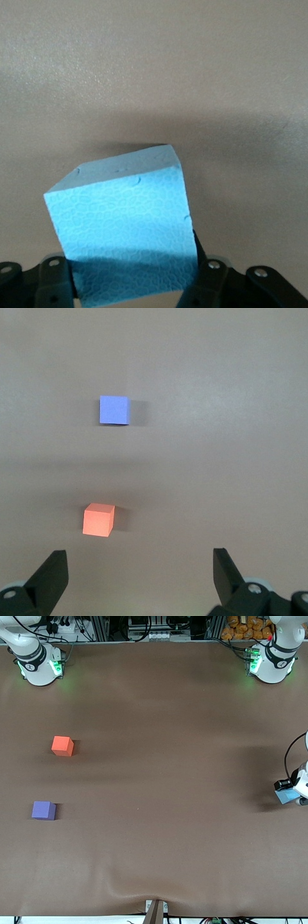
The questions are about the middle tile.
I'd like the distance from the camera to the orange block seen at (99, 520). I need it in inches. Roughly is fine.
23 in
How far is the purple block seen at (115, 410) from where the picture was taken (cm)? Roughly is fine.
55 cm
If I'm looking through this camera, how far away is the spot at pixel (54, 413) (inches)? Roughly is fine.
24 in
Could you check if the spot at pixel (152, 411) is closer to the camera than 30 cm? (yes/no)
no
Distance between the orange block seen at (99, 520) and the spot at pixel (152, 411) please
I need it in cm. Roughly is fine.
29 cm
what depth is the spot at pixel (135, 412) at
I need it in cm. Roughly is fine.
61 cm
